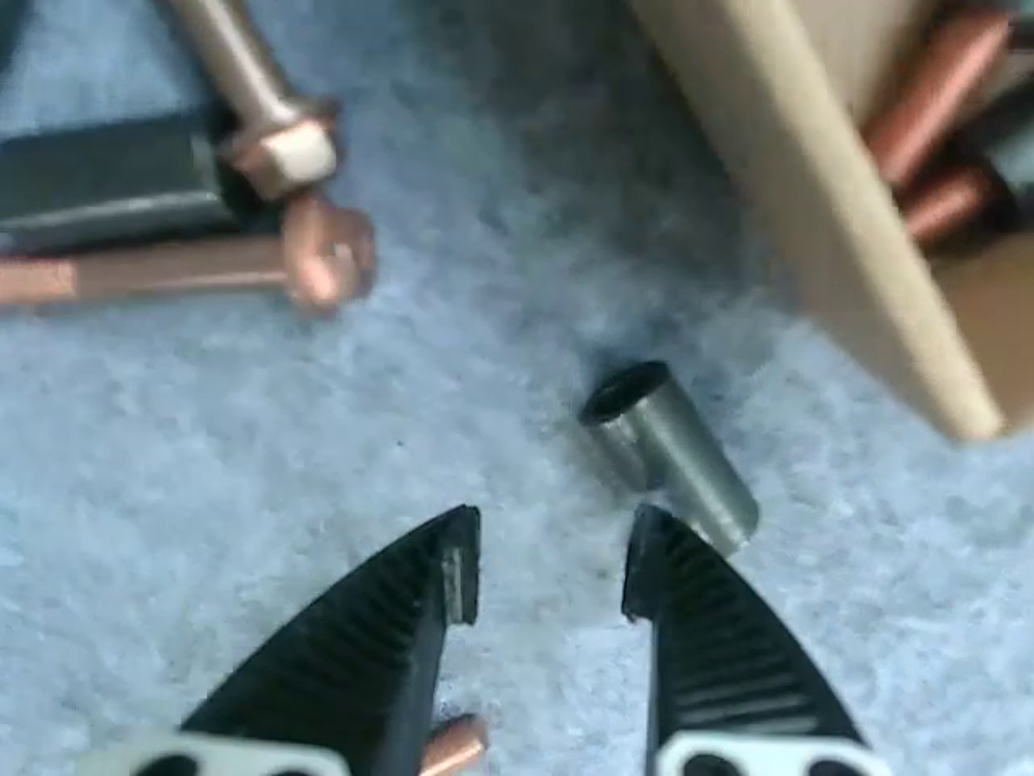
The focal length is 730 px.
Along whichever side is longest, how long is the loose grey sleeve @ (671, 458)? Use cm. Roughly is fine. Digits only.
4
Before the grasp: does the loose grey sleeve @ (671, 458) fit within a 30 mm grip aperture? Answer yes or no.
yes
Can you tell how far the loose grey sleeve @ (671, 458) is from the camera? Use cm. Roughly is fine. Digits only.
12
